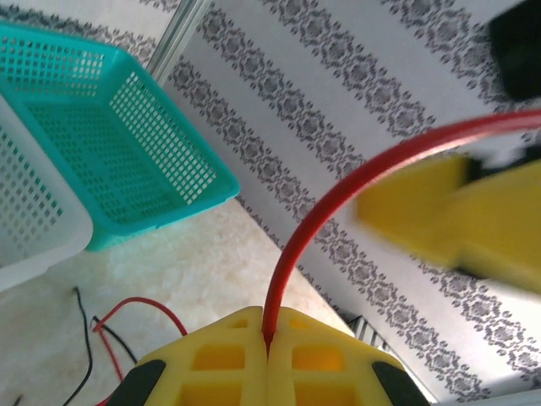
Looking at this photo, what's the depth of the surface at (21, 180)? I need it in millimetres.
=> It's 343 mm away.
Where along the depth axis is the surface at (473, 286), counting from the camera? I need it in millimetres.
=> Estimated at 612 mm.
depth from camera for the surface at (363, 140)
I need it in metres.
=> Maybe 0.632 m.
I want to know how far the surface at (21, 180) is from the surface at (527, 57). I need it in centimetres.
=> It comes to 42.1 cm.
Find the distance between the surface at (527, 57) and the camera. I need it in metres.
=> 0.144 m or so.
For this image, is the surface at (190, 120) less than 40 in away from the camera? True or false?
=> true
